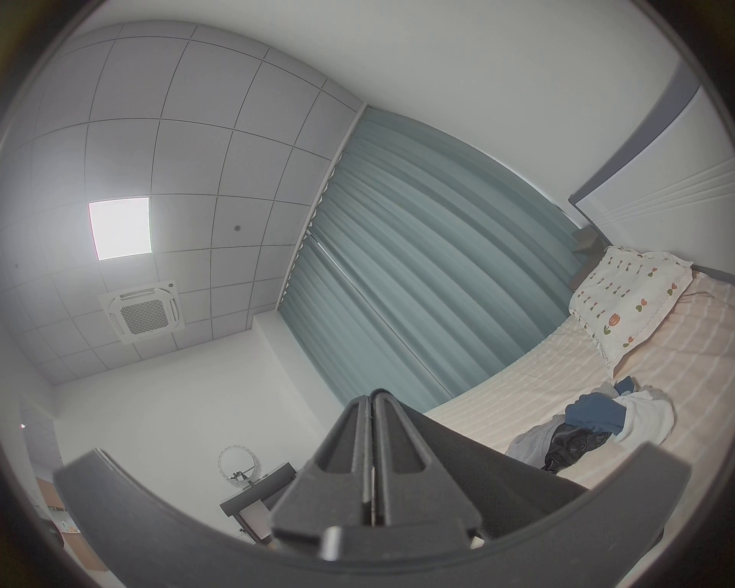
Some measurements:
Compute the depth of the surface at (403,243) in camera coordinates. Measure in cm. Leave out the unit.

173.0

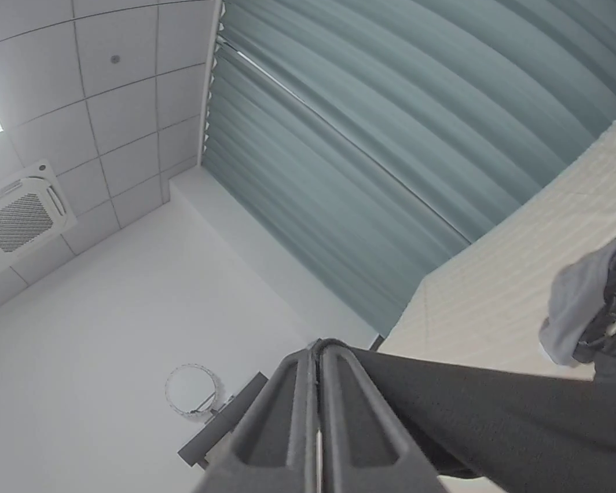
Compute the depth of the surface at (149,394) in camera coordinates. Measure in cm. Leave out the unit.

256.4

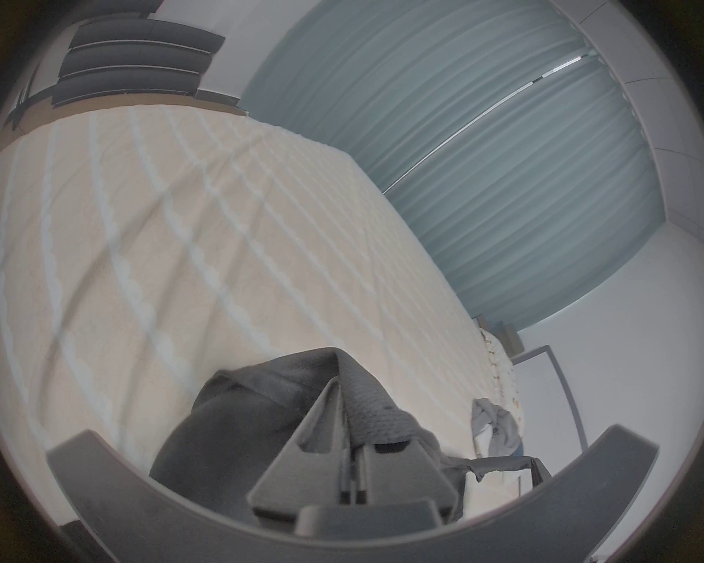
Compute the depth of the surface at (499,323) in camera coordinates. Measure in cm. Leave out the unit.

145.6

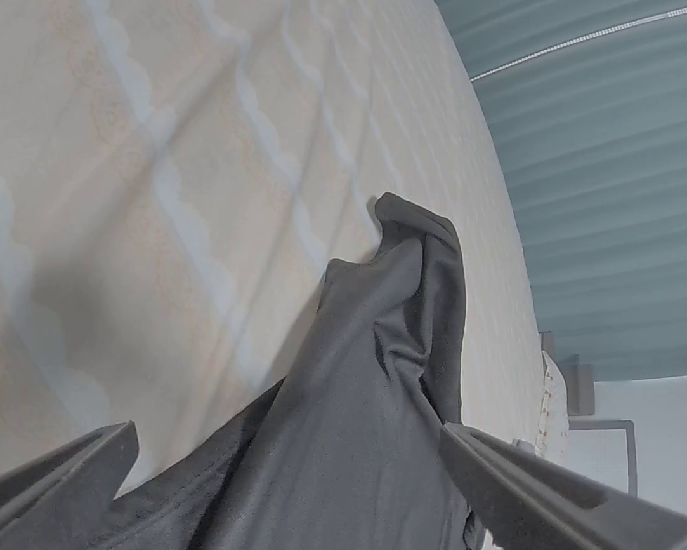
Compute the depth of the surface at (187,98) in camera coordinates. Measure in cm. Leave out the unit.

13.7

